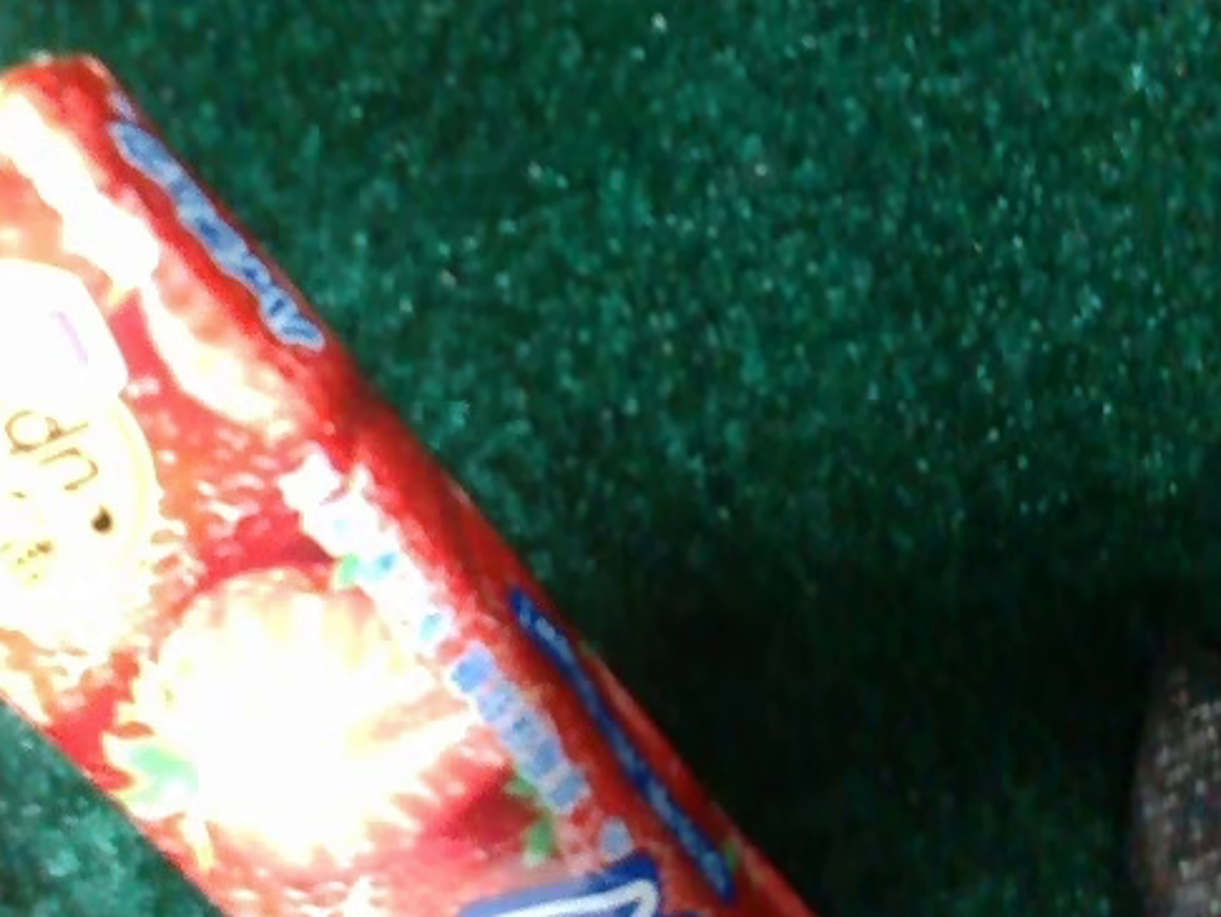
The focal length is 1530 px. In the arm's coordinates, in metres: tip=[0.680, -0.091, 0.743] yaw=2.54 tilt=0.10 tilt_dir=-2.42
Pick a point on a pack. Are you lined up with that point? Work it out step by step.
Pack: at (192, 589)
Where the gripper would land: (556, 742)
Gap right in the image ≈ -0.025 m
Gap up in the image ≈ 0.022 m
Image right, in the arm's axes = (cos(yaw), sin(yaw)) = (cos(2.54), sin(2.54)) = (-0.824, 0.566)
Image up, in the arm's axes = (-sin(yaw), cos(yaw)) = (-0.566, -0.824)
Move = gap right * image right + gap up * image up = -0.025 * (-0.824, 0.566) + 0.022 * (-0.566, -0.824) = (0.008, -0.032) m
Goal = tip + move = (0.680, -0.091) + (0.008, -0.032) = (0.688, -0.123) m
Length of the move = sqrt(0.008^2 + (-0.032)^2) = 0.033 m
Lined up (within 0.02 m)? 0.033 >= 0.02, so no
